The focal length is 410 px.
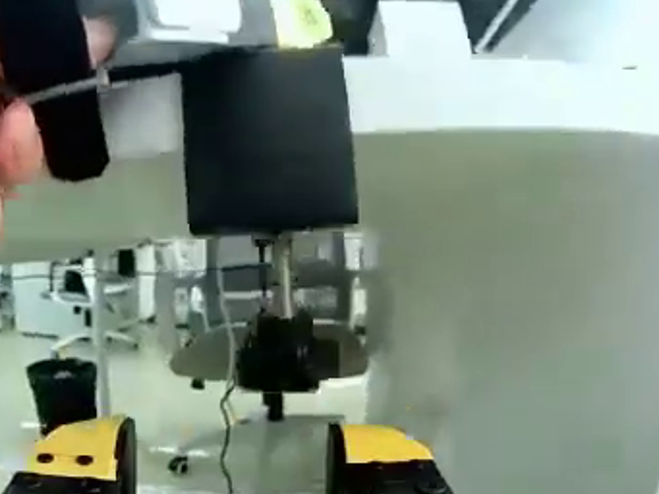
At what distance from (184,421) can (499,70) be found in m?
1.56

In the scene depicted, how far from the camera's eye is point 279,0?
11.5 centimetres

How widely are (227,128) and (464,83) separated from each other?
0.08 m

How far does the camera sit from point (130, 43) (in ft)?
0.26

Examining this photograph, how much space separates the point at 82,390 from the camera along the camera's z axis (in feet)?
3.63

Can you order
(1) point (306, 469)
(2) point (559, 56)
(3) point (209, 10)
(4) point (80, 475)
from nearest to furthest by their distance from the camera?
(4) point (80, 475) → (3) point (209, 10) → (1) point (306, 469) → (2) point (559, 56)

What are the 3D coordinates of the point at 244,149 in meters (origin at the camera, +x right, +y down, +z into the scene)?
(-0.024, -0.028, 0.112)

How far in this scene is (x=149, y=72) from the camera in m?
0.11

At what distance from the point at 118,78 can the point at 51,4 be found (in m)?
0.05

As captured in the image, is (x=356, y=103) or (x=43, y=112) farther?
(x=356, y=103)

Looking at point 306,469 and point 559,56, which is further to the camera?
point 559,56

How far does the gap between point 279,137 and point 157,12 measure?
0.164 feet

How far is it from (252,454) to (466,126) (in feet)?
4.02

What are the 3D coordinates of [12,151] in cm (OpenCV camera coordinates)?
(-7.2, -2.2, 7.2)

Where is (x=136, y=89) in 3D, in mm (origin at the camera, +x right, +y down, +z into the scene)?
(-60, -51, 113)

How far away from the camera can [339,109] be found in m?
0.12

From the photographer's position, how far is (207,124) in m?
0.11

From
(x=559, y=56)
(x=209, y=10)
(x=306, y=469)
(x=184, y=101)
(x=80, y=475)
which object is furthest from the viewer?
(x=559, y=56)

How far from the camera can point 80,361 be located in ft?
4.03

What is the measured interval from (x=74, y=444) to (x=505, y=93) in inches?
6.22

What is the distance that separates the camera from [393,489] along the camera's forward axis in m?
0.07

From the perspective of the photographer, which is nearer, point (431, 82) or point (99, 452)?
point (99, 452)

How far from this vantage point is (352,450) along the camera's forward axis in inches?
3.40
